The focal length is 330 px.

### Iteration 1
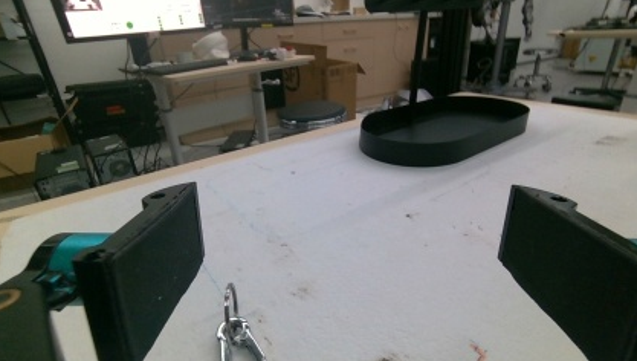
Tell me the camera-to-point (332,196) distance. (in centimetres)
33.1 centimetres

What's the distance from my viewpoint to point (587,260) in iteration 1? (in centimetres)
6.9 centimetres

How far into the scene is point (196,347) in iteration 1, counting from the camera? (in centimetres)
17.7 centimetres


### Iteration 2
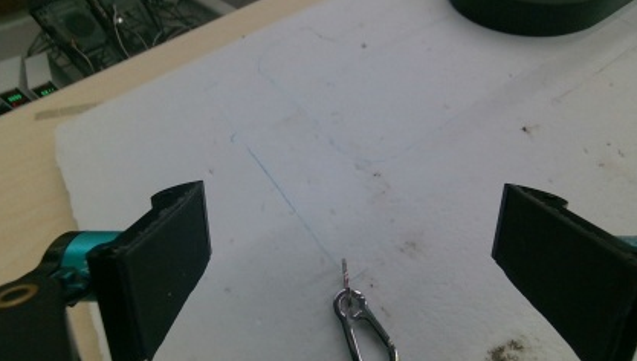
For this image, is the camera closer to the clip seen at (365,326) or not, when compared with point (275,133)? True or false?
true


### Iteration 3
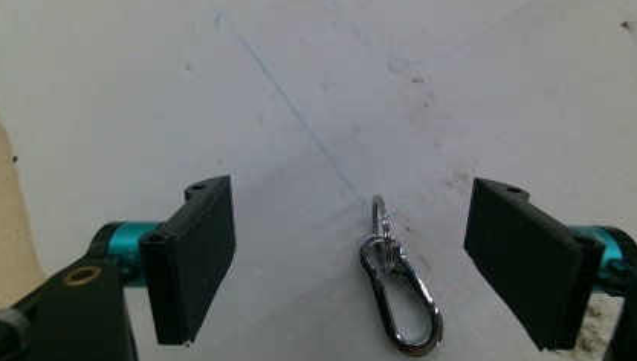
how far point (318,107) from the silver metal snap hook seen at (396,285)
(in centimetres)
8.8 centimetres


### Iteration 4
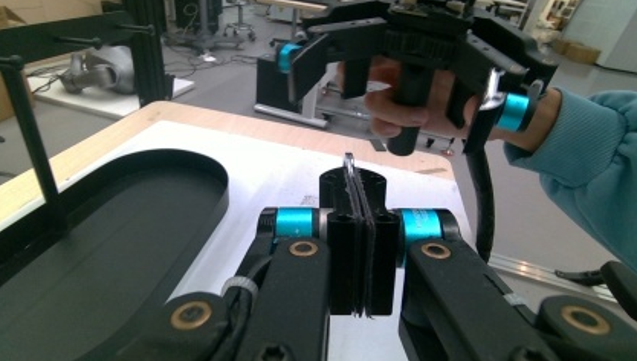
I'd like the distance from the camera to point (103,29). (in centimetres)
29.6 centimetres

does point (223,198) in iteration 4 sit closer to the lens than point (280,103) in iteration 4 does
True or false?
true

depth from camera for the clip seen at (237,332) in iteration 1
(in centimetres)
18.4 centimetres


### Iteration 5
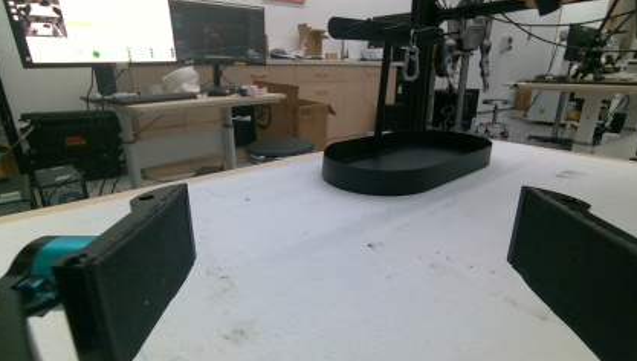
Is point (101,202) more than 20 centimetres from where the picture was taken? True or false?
true

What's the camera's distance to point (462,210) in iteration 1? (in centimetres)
29.6 centimetres

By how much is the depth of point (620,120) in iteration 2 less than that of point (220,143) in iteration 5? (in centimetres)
186.0 centimetres

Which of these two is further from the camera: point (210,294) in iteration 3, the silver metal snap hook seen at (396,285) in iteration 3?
the silver metal snap hook seen at (396,285) in iteration 3

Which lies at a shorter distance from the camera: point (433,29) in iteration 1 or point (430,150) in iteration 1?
point (430,150) in iteration 1

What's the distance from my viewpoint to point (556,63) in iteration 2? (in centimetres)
26.7 centimetres

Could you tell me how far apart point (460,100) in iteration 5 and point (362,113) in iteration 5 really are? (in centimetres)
107.8 centimetres

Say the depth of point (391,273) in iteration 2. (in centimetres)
18.7 centimetres

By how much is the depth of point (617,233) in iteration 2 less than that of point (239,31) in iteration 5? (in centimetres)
170.5 centimetres

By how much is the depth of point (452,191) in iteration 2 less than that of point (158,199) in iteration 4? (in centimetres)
17.6 centimetres

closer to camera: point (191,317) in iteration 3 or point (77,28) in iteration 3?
point (191,317) in iteration 3

